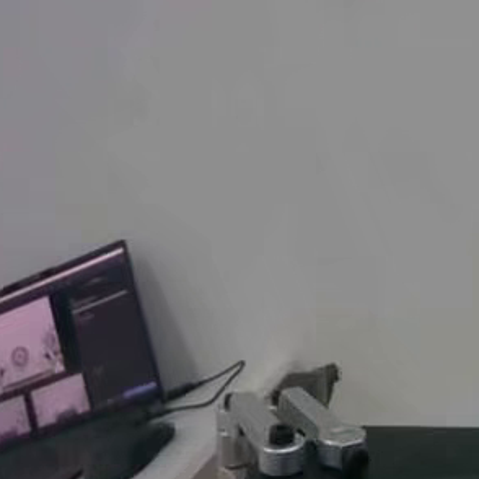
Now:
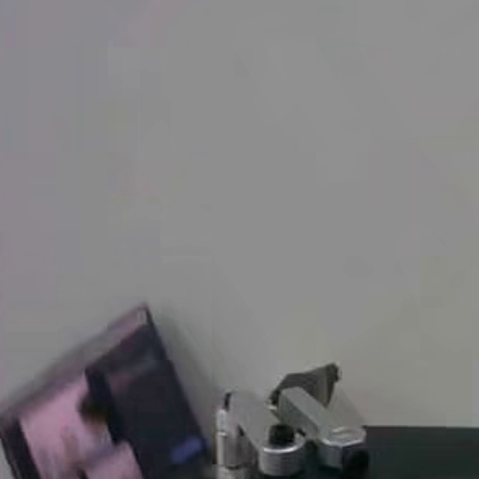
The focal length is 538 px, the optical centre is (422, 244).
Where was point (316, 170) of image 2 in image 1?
[323, 145]
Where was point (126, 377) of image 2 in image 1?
[91, 306]
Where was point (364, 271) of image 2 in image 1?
[349, 252]
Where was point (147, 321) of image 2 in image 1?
[123, 255]
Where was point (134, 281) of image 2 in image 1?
[116, 212]
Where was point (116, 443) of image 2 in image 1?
[67, 368]
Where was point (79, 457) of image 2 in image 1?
[25, 374]
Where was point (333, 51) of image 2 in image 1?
[364, 32]
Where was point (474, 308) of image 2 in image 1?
[448, 310]
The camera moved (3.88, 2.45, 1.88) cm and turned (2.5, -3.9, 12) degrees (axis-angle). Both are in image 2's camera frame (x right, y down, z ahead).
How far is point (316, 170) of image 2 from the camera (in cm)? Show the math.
Match in image 1: (323, 145)
Lens distortion: small
Without the rotation = (323, 145) rotated by (-2.5, 3.9, -12) degrees = (345, 188)
Parallax in x = 345 - 316 = 29 px
Pixels from centre = 345 - 422 = -77 px
Depth = (focal length · move right - pixels from centre · move ahead) / parallax = (538 · 3.88 - (-77) · 1.88) / 29 = (2087.44 - (-144.76)) / 29 = 2232.2 / 29 = 77.0 cm
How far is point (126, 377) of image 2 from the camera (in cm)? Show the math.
Match in image 1: (91, 306)
Lens distortion: small
Without the rotation = (91, 306) rotated by (-2.5, 3.9, -12) degrees = (158, 389)
Parallax in x = 158 - 126 = 32 px
Pixels from centre = 158 - 422 = -264 px
Depth = (focal length · move right - pixels from centre · move ahead) / parallax = (538 · 3.88 - (-264) · 1.88) / 32 = (2087.44 - (-496.32)) / 32 = 2583.76 / 32 = 80.7 cm
